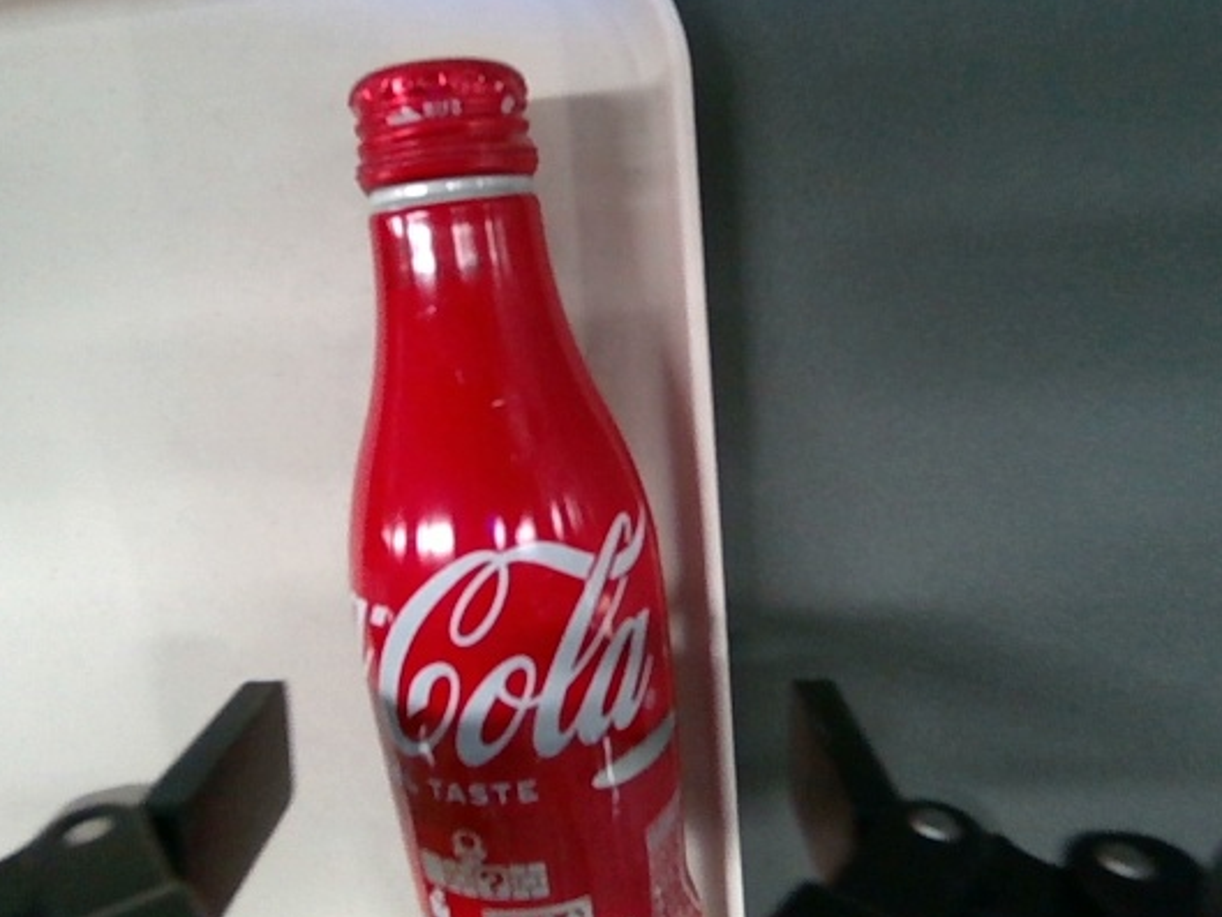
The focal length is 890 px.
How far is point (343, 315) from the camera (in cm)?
18.0
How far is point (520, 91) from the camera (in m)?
0.142
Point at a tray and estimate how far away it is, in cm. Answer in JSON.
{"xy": [114, 303], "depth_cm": 18.7}
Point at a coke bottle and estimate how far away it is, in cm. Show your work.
Position in the image: (507, 604)
Opposite edges: (351, 533), (646, 493)
Apparent span = sqrt((646 - 351)^2 + (533 - 493)^2) = 298 px
Physical span: about 4.9 cm
Depth = focal length * physical span / apparent span = 890 * 4.9 / 298 = 14.6 cm
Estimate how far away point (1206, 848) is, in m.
0.172
